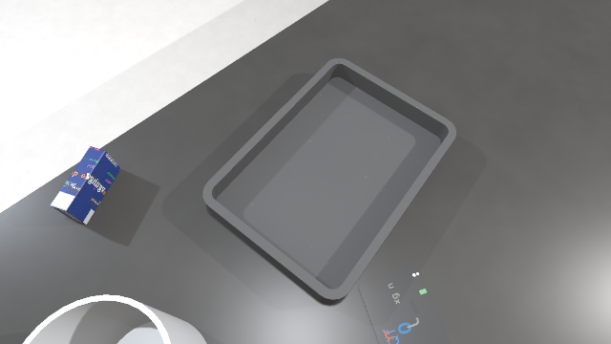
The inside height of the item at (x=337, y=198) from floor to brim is 2.1 centimetres.
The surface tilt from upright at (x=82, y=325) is 0 deg.
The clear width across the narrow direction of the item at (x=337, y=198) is 13.4 centimetres.
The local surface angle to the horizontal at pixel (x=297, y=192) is 0 deg.
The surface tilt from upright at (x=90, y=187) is 0 deg.
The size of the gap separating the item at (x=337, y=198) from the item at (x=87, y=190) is 9.3 centimetres.
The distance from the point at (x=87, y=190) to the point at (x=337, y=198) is 21.7 centimetres.
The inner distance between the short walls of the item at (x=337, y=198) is 19.3 centimetres.
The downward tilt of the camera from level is 63 deg.
